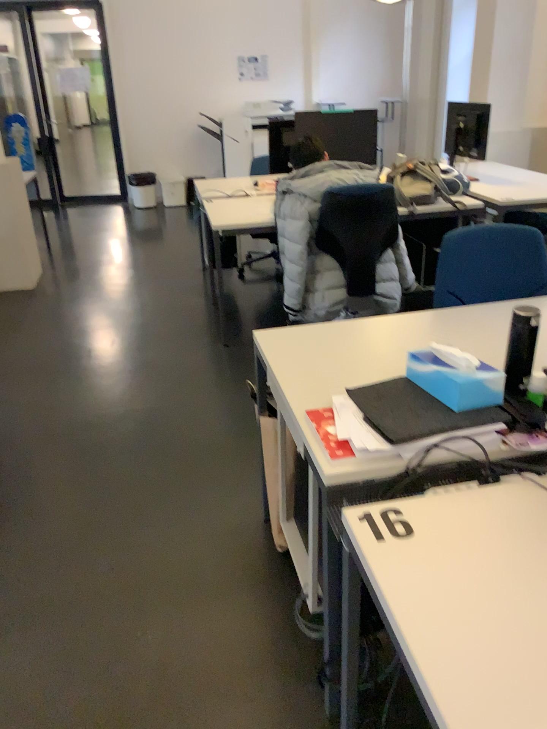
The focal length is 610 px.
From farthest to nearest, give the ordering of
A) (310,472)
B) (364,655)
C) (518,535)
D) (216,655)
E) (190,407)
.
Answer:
1. (190,407)
2. (216,655)
3. (364,655)
4. (310,472)
5. (518,535)

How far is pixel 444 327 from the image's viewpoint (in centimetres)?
184

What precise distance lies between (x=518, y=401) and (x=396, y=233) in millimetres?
2017

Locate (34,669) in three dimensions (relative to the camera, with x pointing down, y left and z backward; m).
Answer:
(0.85, 0.65, -1.66)

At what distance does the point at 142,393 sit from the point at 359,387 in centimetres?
190

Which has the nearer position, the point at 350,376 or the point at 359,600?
the point at 359,600

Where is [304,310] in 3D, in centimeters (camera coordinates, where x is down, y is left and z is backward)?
(-25, -18, -331)

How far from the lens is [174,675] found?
1.63 meters

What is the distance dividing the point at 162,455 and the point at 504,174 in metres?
3.31

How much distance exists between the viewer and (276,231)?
3248 millimetres

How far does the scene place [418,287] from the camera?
3625 mm

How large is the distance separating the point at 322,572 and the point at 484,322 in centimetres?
94

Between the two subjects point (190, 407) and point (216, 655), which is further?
point (190, 407)

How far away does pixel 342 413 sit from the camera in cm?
136

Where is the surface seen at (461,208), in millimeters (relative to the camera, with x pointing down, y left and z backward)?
(-922, -1173, -3758)

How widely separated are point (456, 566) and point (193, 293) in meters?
3.72

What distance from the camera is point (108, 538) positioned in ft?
6.99

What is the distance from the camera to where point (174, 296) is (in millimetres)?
4473

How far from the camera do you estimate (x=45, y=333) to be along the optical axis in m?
3.98

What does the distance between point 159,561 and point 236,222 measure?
2.10 m

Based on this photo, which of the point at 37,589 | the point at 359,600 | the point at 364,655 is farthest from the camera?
the point at 37,589

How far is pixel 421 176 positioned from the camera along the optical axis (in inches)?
146
